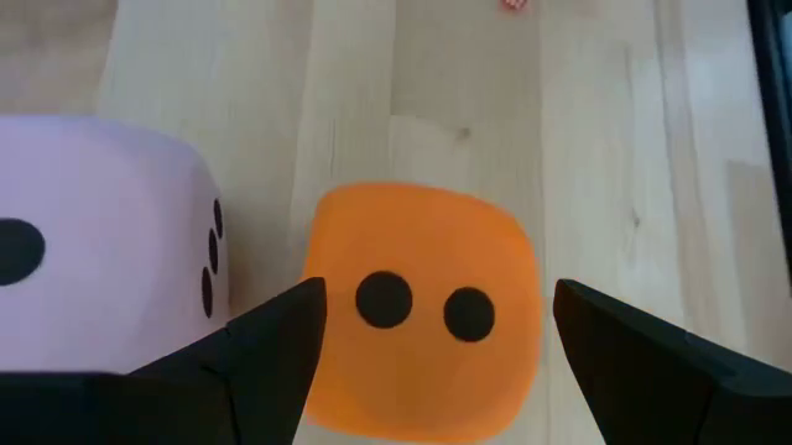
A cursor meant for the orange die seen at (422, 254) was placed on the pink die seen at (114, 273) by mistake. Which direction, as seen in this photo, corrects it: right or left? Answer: right
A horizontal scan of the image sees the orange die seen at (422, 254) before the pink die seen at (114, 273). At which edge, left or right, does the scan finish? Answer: left
